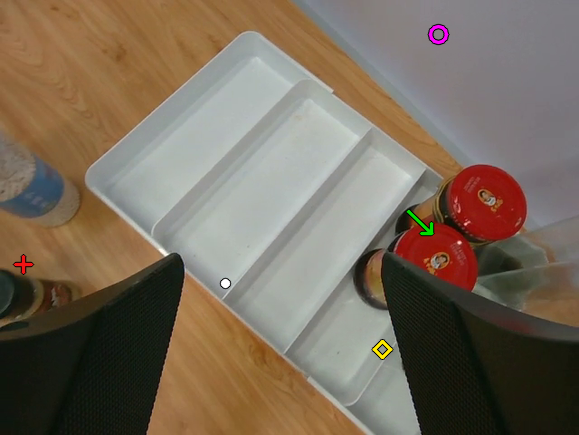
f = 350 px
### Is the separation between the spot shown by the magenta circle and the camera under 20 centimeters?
No.

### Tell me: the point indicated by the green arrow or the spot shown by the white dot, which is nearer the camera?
The point indicated by the green arrow is closer.

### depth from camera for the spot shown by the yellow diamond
Looks like 37.5 centimeters.

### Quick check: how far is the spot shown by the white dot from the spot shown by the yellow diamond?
Estimated: 18.3 centimeters.

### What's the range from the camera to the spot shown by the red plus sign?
I'd estimate 37.4 centimeters.

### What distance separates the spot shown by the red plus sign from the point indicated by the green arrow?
About 41.3 centimeters apart.

